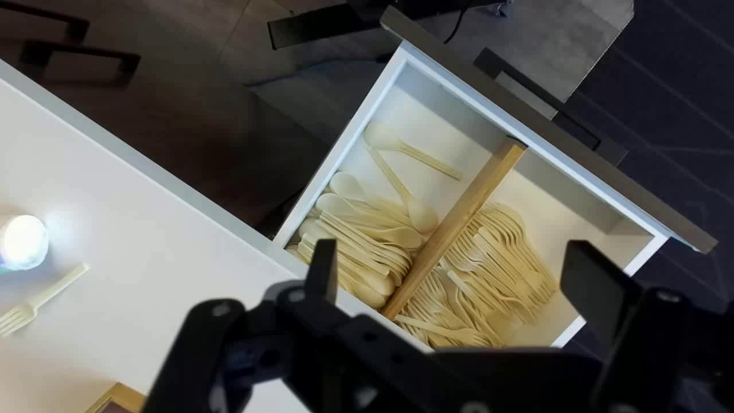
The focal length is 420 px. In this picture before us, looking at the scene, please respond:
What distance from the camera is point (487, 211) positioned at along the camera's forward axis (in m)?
0.588

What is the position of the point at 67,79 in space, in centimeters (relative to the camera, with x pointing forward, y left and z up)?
(62.3, 44.7, 19.1)

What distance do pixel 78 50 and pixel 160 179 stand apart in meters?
0.388

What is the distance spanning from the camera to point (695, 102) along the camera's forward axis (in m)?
1.189

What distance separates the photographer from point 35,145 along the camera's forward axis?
0.507 meters

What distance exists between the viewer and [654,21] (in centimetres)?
117.8

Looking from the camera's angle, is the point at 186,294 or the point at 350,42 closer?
the point at 186,294

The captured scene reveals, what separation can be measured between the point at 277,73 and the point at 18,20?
67.9cm

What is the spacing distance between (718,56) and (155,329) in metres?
1.514

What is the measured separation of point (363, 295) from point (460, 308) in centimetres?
14.2

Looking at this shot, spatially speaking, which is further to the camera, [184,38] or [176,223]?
[184,38]

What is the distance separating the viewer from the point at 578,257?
0.488 ft

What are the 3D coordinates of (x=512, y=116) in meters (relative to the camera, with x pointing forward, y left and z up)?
(0.457, -0.155, 0.099)

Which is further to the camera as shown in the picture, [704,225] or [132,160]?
[704,225]

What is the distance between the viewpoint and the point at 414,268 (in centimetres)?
59.2

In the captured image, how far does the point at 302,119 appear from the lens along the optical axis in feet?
4.371

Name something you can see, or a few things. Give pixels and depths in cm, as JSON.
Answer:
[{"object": "dark handle", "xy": [530, 86], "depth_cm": 52.3}]

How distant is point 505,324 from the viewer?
0.612 metres
